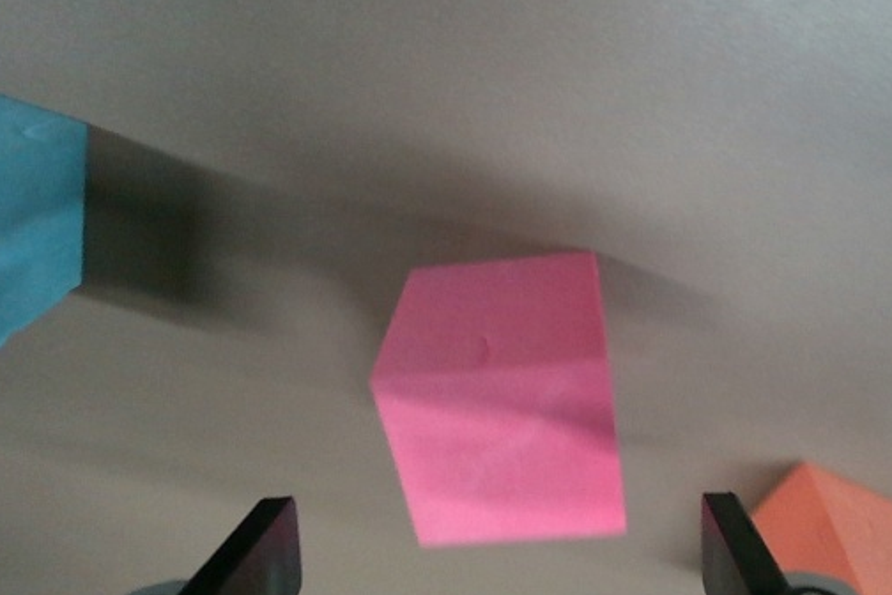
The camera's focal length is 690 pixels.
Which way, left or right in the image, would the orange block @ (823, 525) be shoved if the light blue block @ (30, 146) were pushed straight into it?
right
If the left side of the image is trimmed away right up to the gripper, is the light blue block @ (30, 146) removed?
yes
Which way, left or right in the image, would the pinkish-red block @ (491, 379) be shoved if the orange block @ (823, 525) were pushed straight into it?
left
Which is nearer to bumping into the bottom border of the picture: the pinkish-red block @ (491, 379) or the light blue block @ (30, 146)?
the pinkish-red block
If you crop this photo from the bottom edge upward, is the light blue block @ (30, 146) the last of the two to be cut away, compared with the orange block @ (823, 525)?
yes
